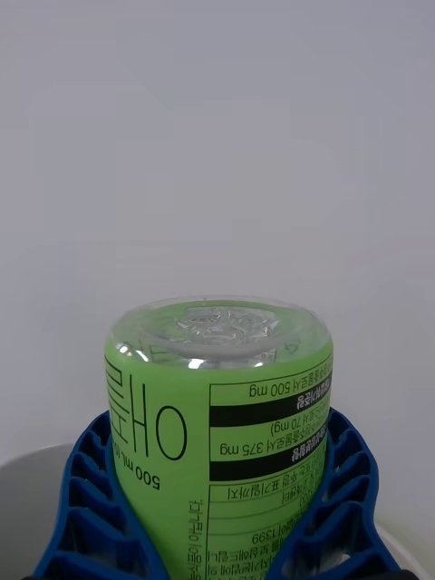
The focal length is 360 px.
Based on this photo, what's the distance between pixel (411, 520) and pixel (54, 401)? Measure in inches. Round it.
About 15in
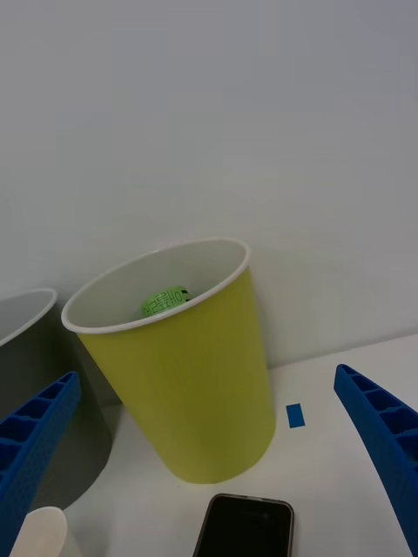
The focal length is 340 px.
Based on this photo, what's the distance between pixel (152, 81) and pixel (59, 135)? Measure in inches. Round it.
About 5in
